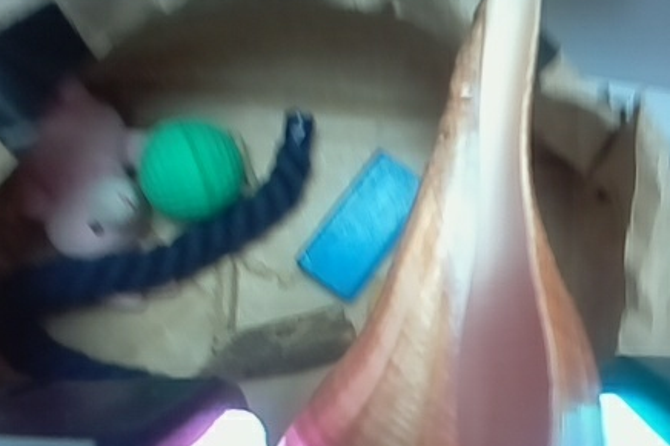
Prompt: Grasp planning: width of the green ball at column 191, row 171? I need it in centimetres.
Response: Something like 3.9 centimetres.

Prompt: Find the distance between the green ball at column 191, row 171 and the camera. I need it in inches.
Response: Somewhere near 7.1 inches.

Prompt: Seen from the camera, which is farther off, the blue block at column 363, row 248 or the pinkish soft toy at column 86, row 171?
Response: Farther: the blue block

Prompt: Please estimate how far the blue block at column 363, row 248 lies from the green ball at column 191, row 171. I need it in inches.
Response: The distance is about 2.9 inches.

